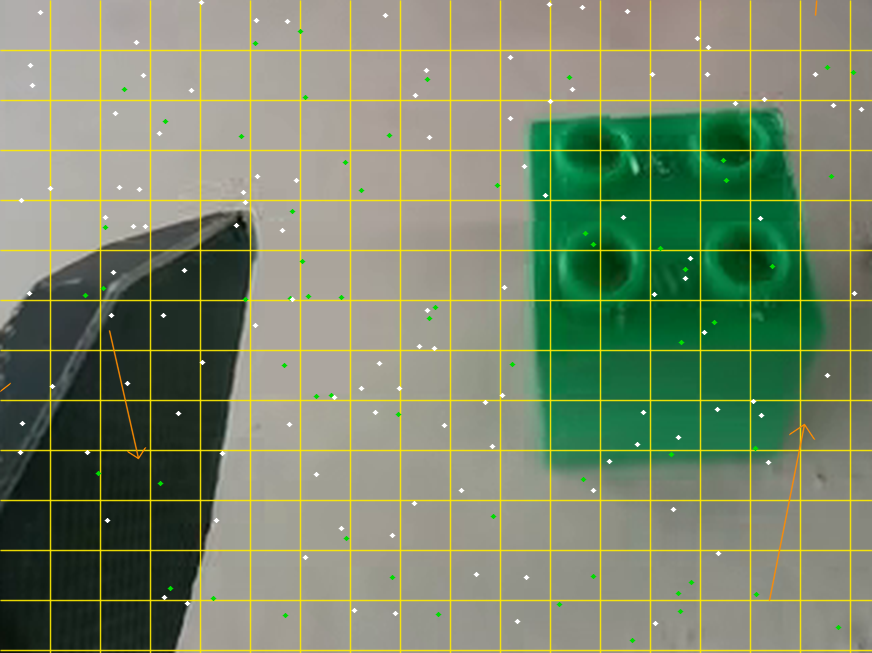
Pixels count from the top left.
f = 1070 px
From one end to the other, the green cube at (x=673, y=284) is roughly 4 cm.
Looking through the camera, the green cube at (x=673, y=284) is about 11 cm away.
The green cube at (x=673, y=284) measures 3 cm across.
